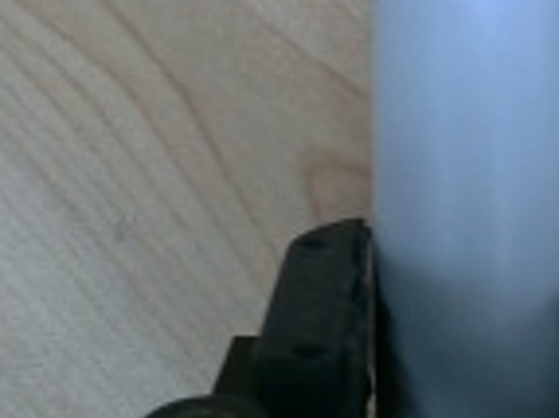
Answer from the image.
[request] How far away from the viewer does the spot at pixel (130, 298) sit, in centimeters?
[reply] Estimated at 11.8cm.
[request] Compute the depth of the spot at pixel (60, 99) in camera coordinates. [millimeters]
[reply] About 118mm.
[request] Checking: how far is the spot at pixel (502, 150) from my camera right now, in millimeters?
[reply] It's about 79mm away.
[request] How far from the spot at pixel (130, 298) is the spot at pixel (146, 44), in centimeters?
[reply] Roughly 3.4cm.
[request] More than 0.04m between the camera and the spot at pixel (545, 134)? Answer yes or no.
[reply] Yes.
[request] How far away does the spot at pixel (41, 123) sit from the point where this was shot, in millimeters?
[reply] I'd estimate 119mm.
